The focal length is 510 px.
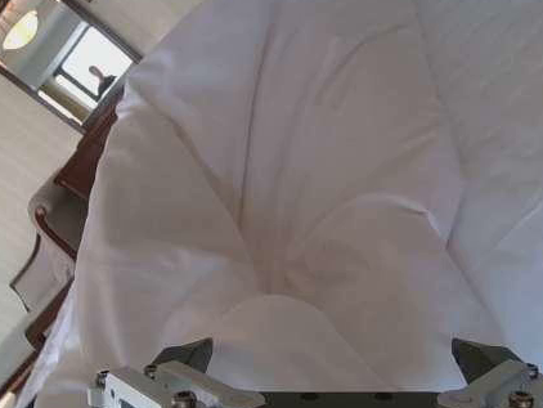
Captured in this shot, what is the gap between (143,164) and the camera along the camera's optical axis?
44.9 centimetres

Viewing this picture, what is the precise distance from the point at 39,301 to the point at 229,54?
12.651 ft

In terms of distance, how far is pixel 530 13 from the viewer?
1.846ft

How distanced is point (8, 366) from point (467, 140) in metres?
3.835

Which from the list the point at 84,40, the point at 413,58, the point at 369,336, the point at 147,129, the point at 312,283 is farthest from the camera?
the point at 84,40

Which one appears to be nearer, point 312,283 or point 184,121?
point 312,283

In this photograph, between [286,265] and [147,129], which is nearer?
[286,265]

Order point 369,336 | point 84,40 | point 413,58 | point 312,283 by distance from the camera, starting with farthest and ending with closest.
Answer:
point 84,40, point 413,58, point 312,283, point 369,336

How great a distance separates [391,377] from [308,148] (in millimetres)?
278

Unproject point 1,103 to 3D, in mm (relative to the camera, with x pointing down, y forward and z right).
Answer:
(-676, 3585, -1820)

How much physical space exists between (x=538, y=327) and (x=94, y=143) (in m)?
3.215

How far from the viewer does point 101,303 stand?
1.077ft

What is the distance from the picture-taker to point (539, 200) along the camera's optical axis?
1.222ft

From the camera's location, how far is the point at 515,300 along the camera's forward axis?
1.096 ft

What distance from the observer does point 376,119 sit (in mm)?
489

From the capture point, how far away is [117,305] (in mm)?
323

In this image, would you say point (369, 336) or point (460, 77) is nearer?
point (369, 336)

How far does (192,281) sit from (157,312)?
3.0 centimetres

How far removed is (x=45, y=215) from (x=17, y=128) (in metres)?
0.857

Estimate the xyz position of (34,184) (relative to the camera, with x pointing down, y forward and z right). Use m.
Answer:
(-0.135, 3.820, -1.727)

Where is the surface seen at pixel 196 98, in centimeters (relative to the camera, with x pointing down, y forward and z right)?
(-11.4, 56.0, -8.0)

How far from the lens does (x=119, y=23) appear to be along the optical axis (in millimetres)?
3466

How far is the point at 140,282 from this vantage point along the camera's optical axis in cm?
33.3
